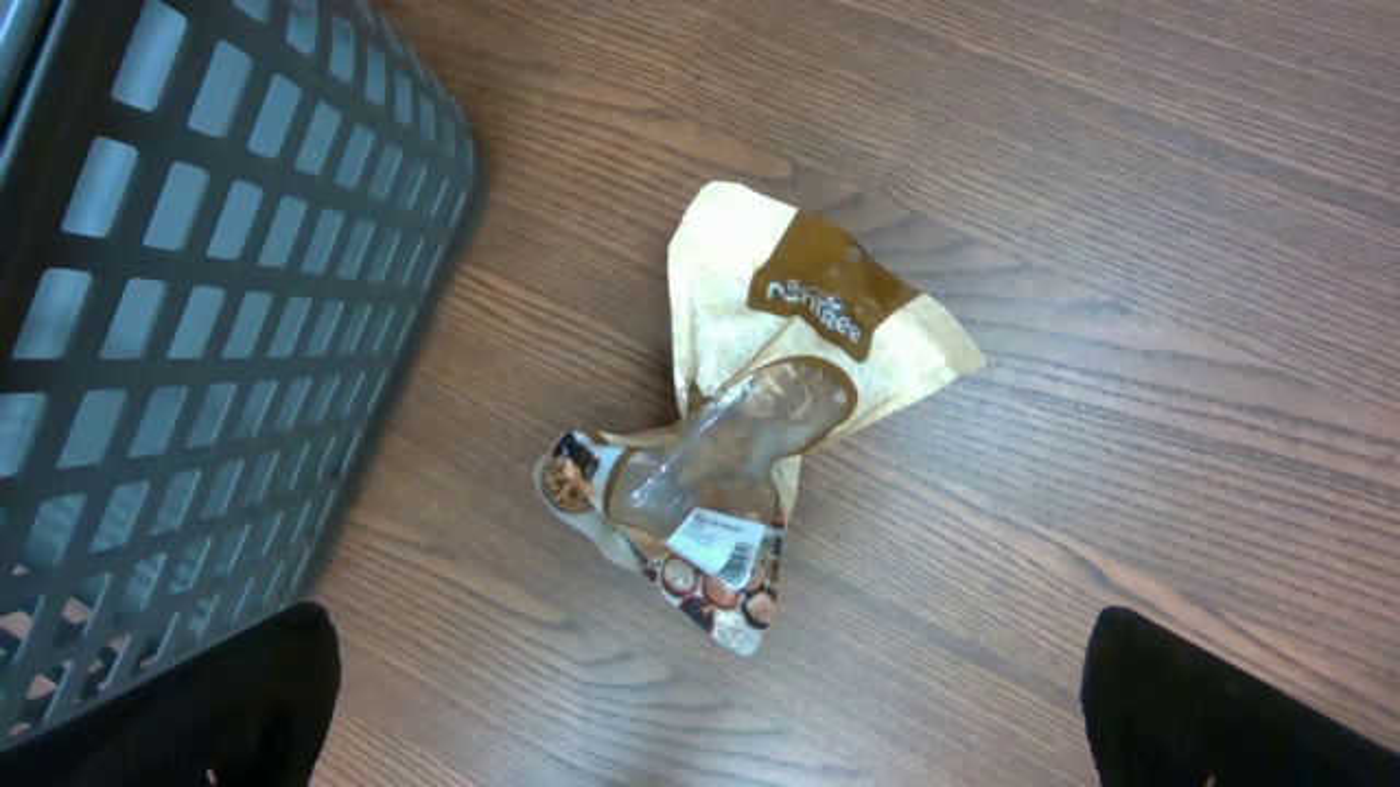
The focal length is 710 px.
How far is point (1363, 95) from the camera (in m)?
0.34
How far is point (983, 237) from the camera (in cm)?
36.9
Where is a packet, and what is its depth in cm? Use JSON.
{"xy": [814, 346], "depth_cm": 32.6}
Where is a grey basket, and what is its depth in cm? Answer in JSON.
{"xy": [246, 175], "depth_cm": 23.6}
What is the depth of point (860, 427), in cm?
36.6
